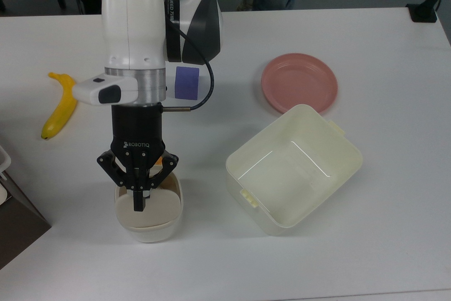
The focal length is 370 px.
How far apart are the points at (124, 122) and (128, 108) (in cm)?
4.2
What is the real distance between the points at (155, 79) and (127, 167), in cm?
14.5
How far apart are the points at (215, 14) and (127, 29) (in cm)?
15.3
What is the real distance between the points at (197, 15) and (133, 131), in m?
0.202
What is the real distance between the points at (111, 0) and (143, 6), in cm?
4.3
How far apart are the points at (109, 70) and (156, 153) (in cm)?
14.1
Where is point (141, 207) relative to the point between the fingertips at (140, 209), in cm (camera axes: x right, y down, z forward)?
0.4, -0.5, -1.4
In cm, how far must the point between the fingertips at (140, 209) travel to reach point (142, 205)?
1.8
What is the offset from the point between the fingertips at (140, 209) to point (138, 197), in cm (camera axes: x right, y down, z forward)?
0.0, -2.2, -1.8
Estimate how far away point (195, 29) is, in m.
0.562
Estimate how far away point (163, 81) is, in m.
0.535
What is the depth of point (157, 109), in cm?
54.5
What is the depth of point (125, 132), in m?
0.537
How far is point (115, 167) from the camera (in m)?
0.591
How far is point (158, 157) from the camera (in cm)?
57.2
